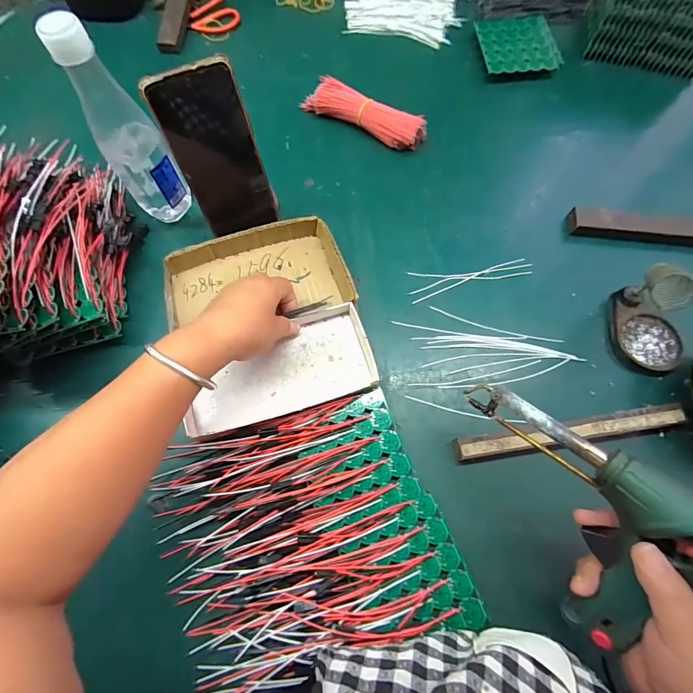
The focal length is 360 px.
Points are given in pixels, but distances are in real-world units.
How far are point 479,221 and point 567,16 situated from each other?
1.313 feet

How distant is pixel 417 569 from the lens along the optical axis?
306 millimetres

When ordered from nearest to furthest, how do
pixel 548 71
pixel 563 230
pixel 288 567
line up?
pixel 288 567, pixel 563 230, pixel 548 71

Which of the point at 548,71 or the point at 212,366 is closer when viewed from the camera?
the point at 212,366

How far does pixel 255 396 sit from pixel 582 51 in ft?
2.142

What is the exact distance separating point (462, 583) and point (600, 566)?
103 millimetres

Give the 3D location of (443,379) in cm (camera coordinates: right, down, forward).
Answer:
(9.8, 3.5, 37.4)

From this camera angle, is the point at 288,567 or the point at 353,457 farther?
the point at 353,457

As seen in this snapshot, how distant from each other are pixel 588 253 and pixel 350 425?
33.9 cm

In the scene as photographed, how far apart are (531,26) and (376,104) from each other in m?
0.280

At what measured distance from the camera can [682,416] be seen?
0.340 metres

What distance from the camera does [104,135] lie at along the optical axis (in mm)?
344

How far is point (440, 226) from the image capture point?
0.438 metres

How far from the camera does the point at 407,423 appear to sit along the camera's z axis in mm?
359

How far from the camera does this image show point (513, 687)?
19.1 centimetres

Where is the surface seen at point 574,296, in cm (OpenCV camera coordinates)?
(25.0, -5.4, 40.7)

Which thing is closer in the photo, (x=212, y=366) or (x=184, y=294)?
(x=212, y=366)

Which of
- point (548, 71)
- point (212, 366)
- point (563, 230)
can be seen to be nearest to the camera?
point (212, 366)

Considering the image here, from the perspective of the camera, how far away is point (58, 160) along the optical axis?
0.357 metres

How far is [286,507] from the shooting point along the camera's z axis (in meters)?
0.309

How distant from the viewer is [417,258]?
423 millimetres

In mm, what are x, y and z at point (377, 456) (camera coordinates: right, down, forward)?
(28, 103, 339)

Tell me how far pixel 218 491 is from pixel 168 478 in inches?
2.34
